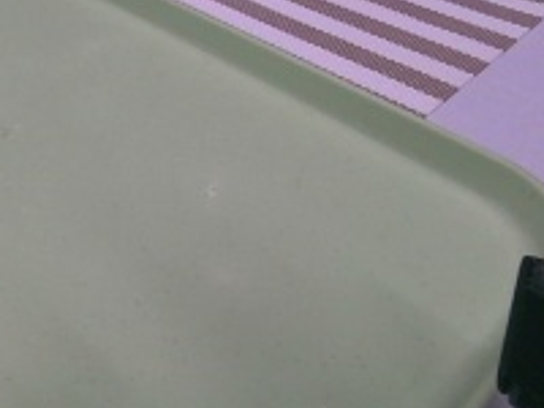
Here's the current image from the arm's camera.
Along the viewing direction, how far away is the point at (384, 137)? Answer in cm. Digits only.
20.3

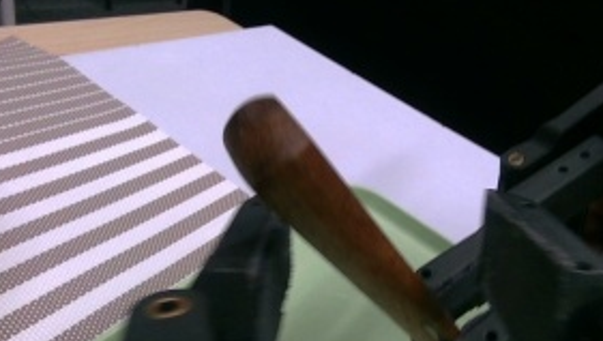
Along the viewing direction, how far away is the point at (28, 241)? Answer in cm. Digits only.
24.6

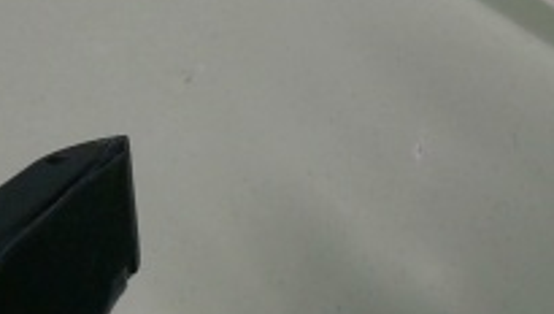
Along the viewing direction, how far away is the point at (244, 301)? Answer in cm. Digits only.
15.3

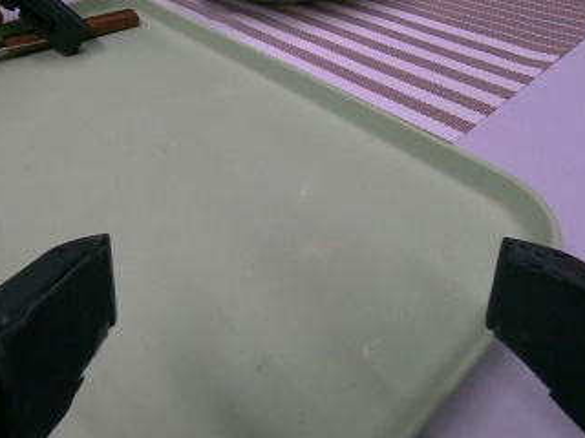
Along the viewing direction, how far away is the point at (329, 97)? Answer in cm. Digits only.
22.2

